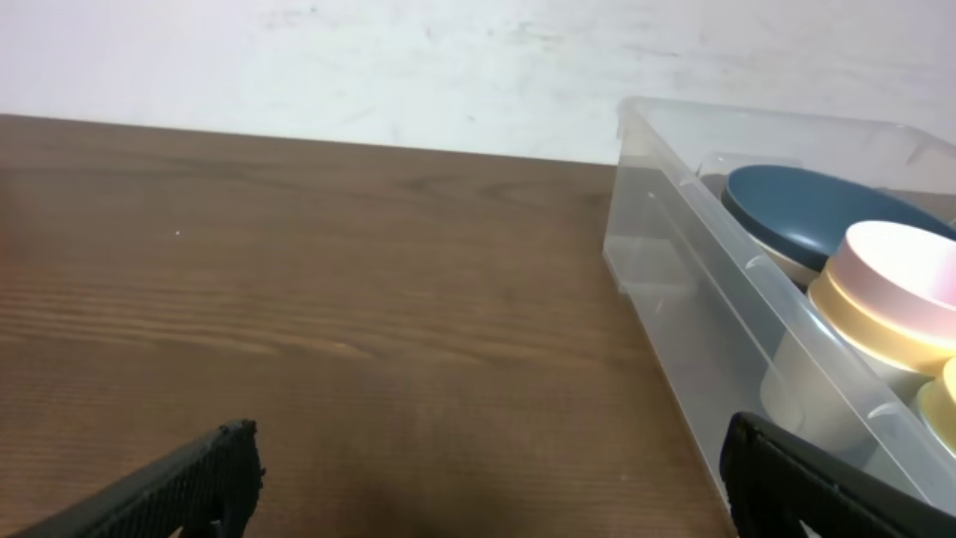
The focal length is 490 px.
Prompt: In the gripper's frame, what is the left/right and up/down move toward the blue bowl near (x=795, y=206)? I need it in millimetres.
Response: The sideways and vertical offset from the gripper's axis to the blue bowl near (x=795, y=206) is 264 millimetres to the right and 59 millimetres down.

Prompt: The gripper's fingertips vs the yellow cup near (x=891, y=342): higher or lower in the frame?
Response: The gripper's fingertips are lower in the frame.

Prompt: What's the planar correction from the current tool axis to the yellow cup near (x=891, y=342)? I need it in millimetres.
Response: The sideways and vertical offset from the gripper's axis to the yellow cup near (x=891, y=342) is 191 millimetres to the right and 57 millimetres down.

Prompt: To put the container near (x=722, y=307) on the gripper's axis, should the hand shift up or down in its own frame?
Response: For pointing at the container near (x=722, y=307), the required vertical shift in the gripper's own frame is down.

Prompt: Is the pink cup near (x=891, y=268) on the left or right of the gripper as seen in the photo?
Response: Hmm, right.

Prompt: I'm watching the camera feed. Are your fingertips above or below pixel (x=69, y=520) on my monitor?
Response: The fingertips appear above pixel (x=69, y=520) in the image.

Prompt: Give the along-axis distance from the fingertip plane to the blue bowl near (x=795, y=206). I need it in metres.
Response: 0.318 metres along the approach axis.

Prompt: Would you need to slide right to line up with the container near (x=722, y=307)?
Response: yes

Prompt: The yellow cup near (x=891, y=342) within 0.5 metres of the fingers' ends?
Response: yes

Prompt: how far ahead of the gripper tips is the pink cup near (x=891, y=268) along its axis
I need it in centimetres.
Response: It's 13.6 centimetres.

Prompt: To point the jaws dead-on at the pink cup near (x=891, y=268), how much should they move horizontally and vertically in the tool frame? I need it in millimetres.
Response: To center the pink cup near (x=891, y=268) on the tool axis, the gripper moves 195 millimetres to the right and 28 millimetres down.

